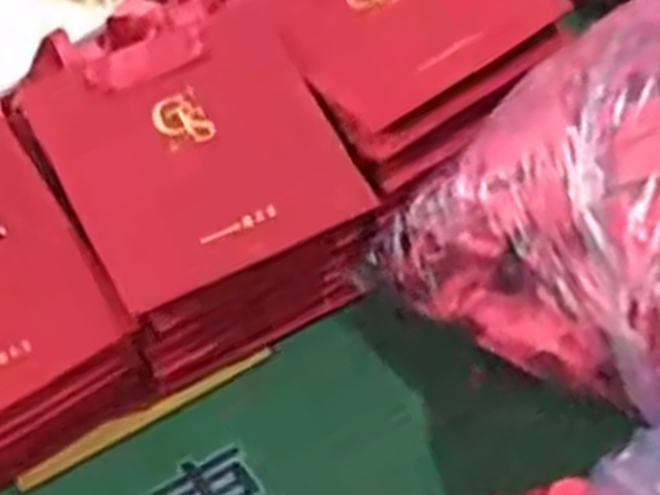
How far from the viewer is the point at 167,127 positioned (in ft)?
1.92

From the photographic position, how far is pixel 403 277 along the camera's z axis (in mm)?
595

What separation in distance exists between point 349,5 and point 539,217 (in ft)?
0.62

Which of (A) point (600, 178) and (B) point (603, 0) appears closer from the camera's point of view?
(A) point (600, 178)

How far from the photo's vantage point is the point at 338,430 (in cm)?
62.7

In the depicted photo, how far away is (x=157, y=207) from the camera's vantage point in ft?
1.87

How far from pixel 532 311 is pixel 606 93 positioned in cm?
10.8

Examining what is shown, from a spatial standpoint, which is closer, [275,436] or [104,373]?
[104,373]

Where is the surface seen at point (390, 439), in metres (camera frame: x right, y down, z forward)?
(0.033, 0.106, 0.623)

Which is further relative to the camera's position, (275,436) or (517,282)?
(275,436)

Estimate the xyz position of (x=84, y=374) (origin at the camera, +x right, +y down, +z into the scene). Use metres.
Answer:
(-0.120, 0.062, 0.548)

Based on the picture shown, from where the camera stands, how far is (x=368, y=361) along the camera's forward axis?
0.63m

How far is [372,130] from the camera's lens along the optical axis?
595 mm

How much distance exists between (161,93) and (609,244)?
0.24 meters

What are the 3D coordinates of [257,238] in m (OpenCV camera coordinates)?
(-0.036, -0.004, 0.566)

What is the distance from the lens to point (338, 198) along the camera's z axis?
0.58m

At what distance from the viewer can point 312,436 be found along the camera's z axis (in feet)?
2.06

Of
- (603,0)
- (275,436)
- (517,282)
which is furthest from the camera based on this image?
(603,0)

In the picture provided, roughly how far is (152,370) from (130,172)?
0.10 meters

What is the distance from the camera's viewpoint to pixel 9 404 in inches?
21.19

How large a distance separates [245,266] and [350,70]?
0.13m

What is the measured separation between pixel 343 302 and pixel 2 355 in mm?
183

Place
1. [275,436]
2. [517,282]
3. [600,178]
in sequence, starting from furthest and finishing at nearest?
[275,436], [517,282], [600,178]
